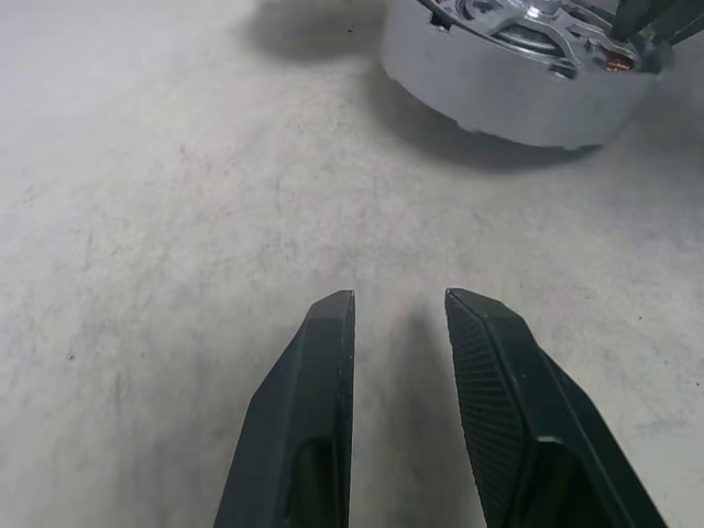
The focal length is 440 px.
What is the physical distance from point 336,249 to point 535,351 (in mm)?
62

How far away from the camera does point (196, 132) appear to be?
15.5cm

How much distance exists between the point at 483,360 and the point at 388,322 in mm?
33

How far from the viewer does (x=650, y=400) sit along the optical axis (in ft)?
0.28

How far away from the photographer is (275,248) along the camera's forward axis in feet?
0.40

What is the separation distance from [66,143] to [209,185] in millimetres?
67

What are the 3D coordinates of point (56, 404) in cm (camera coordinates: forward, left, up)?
(9.8, 6.7, -3.1)

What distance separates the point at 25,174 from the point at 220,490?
13.4cm

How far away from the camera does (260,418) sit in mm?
62

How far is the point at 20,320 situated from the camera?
0.11 metres

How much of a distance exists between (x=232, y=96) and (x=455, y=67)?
9.0 centimetres

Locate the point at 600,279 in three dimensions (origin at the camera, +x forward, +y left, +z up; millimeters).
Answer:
(106, -61, -3)

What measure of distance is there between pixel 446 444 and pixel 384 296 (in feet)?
0.13

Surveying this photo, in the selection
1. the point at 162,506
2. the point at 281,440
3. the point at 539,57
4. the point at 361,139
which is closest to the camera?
the point at 281,440

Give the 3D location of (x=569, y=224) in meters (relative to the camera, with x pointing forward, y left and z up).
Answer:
(0.116, -0.058, 0.011)

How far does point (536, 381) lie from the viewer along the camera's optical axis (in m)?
0.06

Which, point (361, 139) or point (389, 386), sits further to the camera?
point (361, 139)

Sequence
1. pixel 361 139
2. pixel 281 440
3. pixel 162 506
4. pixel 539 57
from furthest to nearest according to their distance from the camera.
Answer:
pixel 361 139
pixel 539 57
pixel 162 506
pixel 281 440

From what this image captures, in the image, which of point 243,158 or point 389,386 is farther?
point 243,158

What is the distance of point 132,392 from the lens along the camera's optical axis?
3.86 inches

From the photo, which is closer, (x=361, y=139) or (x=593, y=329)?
(x=593, y=329)

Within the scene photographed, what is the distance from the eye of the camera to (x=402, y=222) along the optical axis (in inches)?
4.79

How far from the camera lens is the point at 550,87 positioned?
10.9 centimetres
